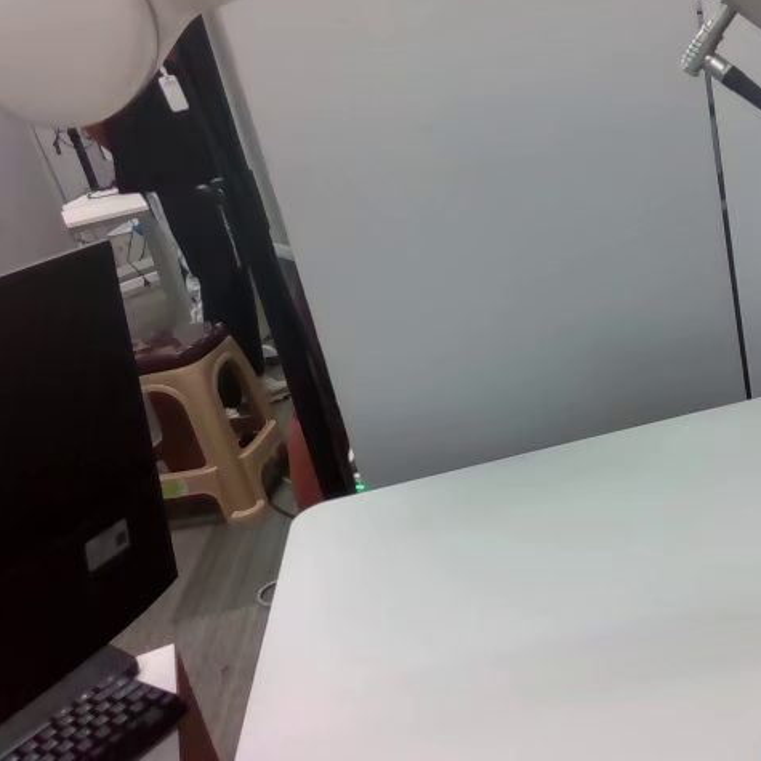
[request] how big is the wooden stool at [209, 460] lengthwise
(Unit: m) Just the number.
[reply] 0.55
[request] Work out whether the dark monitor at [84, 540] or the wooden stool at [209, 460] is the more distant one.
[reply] wooden stool
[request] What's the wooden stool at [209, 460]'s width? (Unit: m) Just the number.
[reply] 0.31
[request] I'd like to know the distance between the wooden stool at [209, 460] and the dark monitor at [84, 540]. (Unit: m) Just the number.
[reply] 1.82
